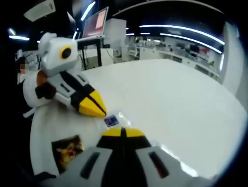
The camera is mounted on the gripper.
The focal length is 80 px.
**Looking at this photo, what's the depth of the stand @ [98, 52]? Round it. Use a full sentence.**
Relative to the camera, the stand @ [98, 52] sits at a depth of 65 cm.

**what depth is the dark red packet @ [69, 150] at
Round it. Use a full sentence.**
Looking through the camera, the dark red packet @ [69, 150] is about 8 cm away.

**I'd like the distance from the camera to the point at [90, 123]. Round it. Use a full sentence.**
The camera is separated from the point at [90, 123] by 14 cm.

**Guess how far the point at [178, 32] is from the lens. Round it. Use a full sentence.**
In camera coordinates, the point at [178, 32] has a depth of 302 cm.

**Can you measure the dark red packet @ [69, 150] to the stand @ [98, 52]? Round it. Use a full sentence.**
The direct distance between the dark red packet @ [69, 150] and the stand @ [98, 52] works out to 73 cm.

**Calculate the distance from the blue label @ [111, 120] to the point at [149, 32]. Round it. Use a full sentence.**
A straight line from the blue label @ [111, 120] to the point at [149, 32] would be 570 cm long.

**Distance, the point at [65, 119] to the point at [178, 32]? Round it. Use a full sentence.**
Going straight from the point at [65, 119] to the point at [178, 32] covers 575 cm.

